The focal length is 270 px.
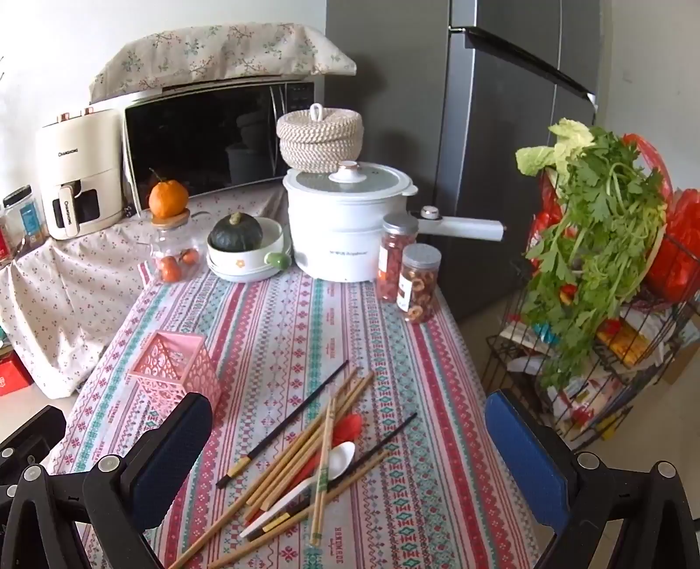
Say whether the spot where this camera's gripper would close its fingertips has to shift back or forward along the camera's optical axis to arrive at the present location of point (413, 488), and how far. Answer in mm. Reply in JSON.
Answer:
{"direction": "forward", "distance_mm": 173}

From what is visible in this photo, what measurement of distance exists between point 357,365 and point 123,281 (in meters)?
0.655

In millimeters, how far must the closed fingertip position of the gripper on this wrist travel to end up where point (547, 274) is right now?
252

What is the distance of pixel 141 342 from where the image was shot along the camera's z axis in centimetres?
45.5

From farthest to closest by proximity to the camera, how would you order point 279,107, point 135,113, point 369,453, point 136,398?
point 279,107, point 135,113, point 136,398, point 369,453

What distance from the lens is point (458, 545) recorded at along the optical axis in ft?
0.782

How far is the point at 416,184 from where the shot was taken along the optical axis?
764 millimetres

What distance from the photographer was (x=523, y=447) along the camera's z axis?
77 mm

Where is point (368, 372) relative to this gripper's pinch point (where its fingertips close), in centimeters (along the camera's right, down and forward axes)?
(2.2, 7.3, 31.7)

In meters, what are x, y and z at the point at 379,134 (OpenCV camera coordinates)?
(0.075, -0.440, 0.813)

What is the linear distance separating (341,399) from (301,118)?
0.512m

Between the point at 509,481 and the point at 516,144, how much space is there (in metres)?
0.764

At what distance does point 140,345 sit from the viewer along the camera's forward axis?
0.449m

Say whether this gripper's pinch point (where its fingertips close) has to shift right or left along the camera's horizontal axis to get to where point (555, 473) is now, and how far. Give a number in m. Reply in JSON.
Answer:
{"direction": "right", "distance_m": 0.051}

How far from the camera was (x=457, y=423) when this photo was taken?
0.368 meters

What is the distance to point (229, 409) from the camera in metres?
0.379

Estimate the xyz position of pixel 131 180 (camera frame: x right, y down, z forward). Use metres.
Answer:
(-0.484, -0.252, 0.561)

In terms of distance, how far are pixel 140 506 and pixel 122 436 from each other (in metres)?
0.384

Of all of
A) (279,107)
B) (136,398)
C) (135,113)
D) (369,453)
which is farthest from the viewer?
(279,107)

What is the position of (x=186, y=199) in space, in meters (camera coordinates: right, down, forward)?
(-0.328, -0.189, 0.565)

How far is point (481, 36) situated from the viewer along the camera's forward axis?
1.565 ft

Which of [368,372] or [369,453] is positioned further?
[368,372]

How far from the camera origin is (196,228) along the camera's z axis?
60.4 centimetres

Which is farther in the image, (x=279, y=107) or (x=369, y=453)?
(x=279, y=107)

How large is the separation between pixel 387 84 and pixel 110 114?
2.318ft

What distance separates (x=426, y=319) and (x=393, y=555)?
37.5 cm

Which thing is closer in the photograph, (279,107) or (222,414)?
(222,414)
